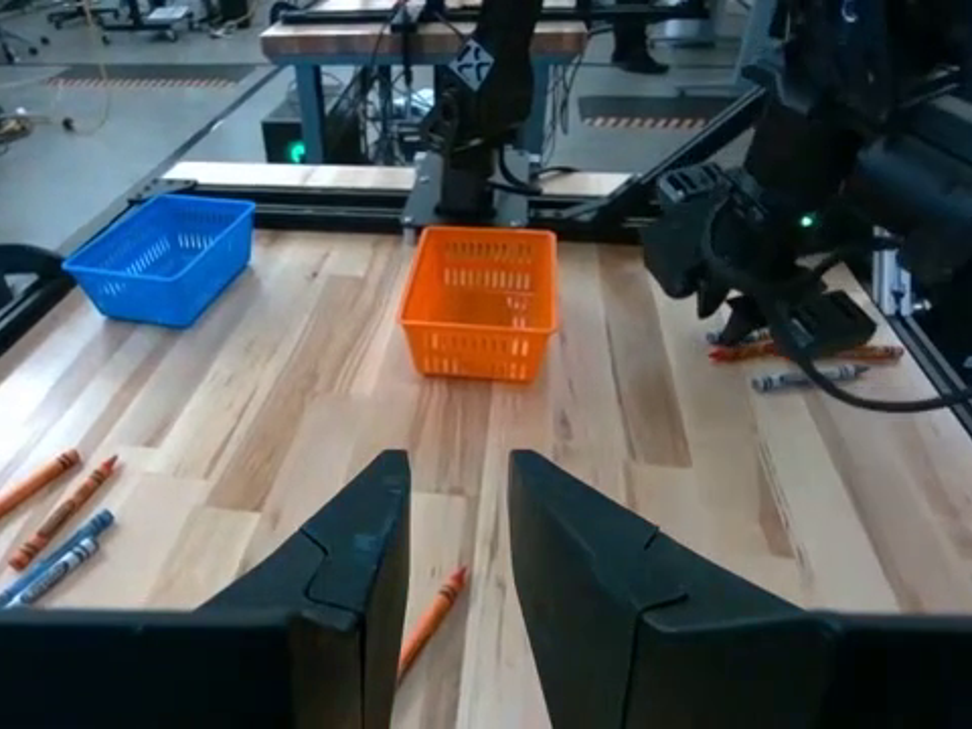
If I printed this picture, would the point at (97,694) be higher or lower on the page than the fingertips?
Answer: In the picture, the point at (97,694) appears lower than the fingertips.
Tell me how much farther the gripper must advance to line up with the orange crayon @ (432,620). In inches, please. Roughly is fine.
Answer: It's 7 inches.
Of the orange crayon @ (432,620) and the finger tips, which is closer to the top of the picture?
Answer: The finger tips are nearer the top of the picture than the orange crayon @ (432,620).
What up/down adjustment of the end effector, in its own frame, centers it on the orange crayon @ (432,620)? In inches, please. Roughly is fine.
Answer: The gripper should go 7 inches down.
